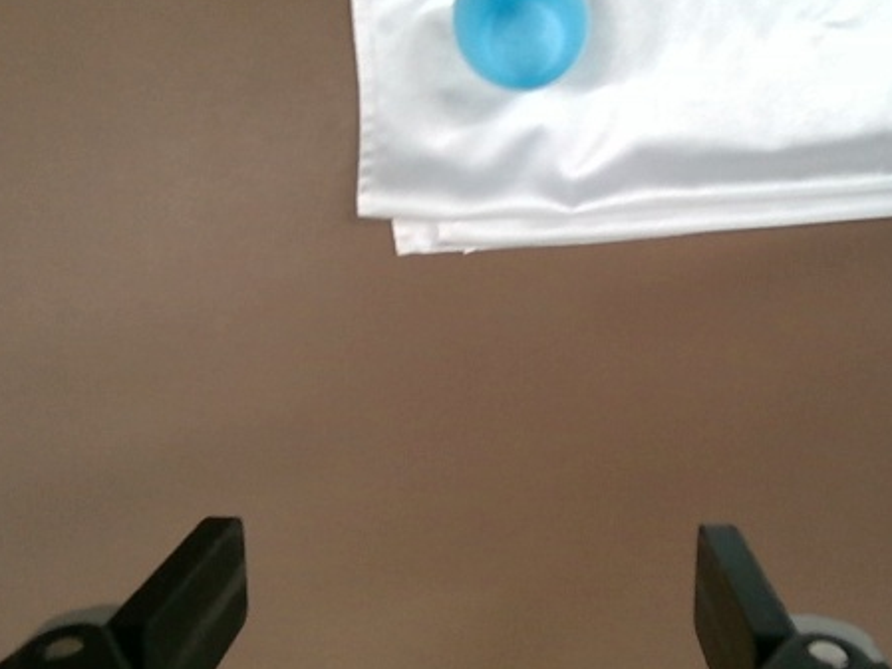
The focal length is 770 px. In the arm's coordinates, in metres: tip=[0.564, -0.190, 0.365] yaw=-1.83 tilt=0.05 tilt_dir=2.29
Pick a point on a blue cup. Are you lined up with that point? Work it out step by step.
Blue cup: at (521, 16)
Where the gripper would land: (522, 288)
Gap right in the picture ≈ 0.004 m
Gap up in the picture ≈ 0.173 m
Picture right, in the arm's axes = (cos(yaw), sin(yaw)) = (cos(-1.83), sin(-1.83)) = (-0.256, -0.967)
Picture up, in the arm's axes = (-sin(yaw), cos(yaw)) = (0.967, -0.256)
Move = gap right · picture right + gap up · picture up = 0.004 · (-0.256, -0.967) + 0.173 · (0.967, -0.256) = (0.166, -0.048) m
Target = tip + move = (0.564, -0.190) + (0.166, -0.048) = (0.730, -0.238) m
Distance to move = √(0.166² + (-0.048)²) = 0.173 m
Lined up (within 0.02 m)? 0.173 ≥ 0.02, so no
